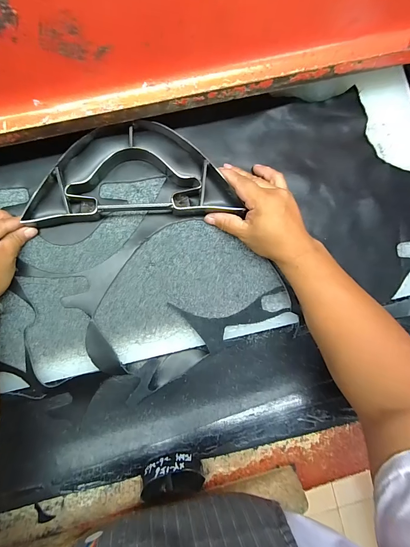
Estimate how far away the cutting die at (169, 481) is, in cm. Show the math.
Opposite edges: (141, 477), (204, 477)
True span ≈ 7.9 cm
Span in the image = 204 − 141 = 63 px
Focal length ≈ 280 px
Depth = focal length × true span ÷ span in the image = 280 × 7.9 ÷ 63 = 35.1 cm
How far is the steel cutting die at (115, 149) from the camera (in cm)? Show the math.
Opposite edges: (20, 218), (244, 205)
True span ≈ 28.9 cm
Span in the image = √((244 − 20)² + (218 − 205)²) = 224 px
Depth = focal length × true span ÷ span in the image = 280 × 28.9 ÷ 224 = 36.1 cm
